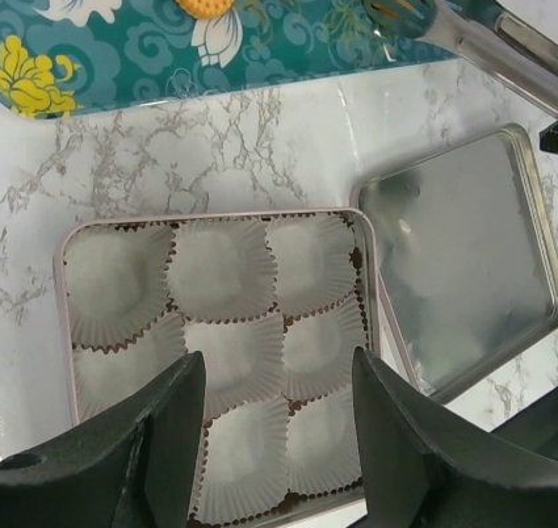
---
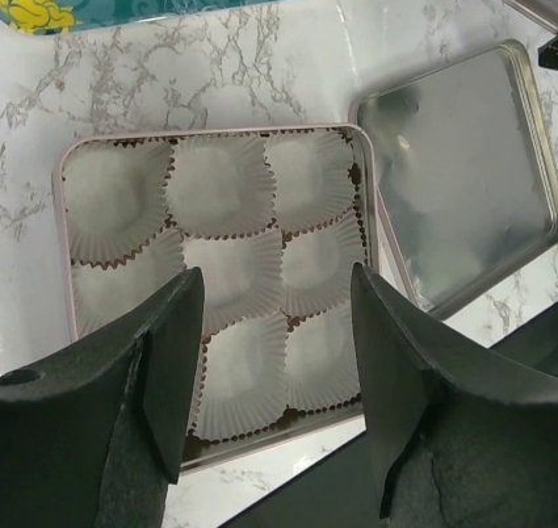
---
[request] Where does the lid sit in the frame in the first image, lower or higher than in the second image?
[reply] lower
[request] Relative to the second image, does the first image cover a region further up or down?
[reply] up
